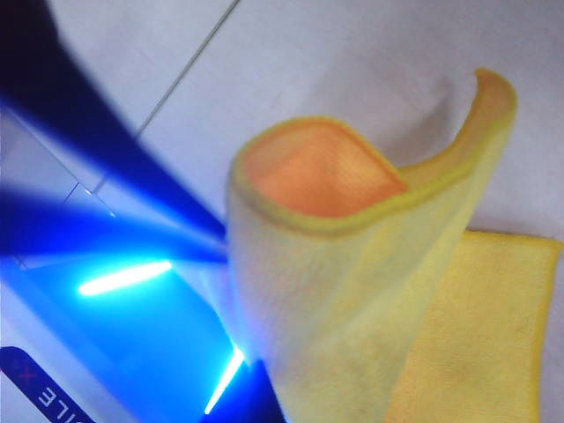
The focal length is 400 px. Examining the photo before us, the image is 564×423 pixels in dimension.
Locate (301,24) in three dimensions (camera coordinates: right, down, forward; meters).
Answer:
(0.009, -0.108, 0.233)

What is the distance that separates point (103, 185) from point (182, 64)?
96 mm

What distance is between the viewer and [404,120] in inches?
8.93

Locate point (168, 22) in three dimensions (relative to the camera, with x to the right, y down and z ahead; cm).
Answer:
(-7.3, -11.7, 25.0)

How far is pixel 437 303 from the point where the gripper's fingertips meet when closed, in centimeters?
16.6

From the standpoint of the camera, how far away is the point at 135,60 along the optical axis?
0.257 metres

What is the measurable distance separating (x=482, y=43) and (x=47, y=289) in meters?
0.327

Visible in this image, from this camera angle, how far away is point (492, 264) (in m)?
0.223

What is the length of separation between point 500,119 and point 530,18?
5.3cm

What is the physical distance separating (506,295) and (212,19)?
233mm

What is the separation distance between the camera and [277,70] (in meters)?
0.239

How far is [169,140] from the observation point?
258mm

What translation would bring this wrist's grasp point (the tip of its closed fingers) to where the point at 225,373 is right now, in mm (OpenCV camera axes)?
(-33, 74, 178)

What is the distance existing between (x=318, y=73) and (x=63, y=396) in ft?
0.915

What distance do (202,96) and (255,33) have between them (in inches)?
1.94

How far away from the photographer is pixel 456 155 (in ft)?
0.710

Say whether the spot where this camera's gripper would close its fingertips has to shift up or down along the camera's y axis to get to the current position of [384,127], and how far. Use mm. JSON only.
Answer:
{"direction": "up", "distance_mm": 85}

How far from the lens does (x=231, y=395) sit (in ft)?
0.274

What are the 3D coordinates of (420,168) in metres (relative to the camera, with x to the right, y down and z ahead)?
(0.073, -0.023, 0.220)

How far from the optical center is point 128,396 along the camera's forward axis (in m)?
0.288

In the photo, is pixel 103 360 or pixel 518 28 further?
pixel 103 360

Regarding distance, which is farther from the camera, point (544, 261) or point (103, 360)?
point (103, 360)

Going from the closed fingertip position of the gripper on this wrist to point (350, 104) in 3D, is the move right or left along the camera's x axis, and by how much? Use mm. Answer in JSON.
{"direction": "right", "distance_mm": 45}

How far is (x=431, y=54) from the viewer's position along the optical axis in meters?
0.220

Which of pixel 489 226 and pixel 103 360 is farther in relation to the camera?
pixel 103 360
